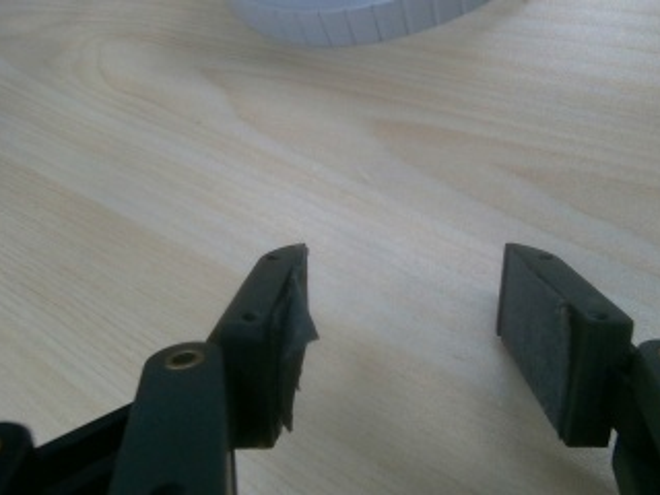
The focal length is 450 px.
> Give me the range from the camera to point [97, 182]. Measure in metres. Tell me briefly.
Point [97, 182] is at a depth of 0.184 metres.
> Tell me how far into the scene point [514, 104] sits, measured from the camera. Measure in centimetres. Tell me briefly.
Point [514, 104] lies at roughly 13.7 centimetres from the camera.
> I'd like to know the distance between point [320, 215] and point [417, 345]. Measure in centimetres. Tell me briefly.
Measured in 3D, the distance from point [320, 215] to point [417, 345] is 5.2 centimetres.
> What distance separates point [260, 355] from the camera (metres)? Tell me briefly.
In this image, the depth of point [260, 355] is roughly 0.072 metres.
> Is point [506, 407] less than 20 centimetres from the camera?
yes
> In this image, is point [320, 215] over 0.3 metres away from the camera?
no
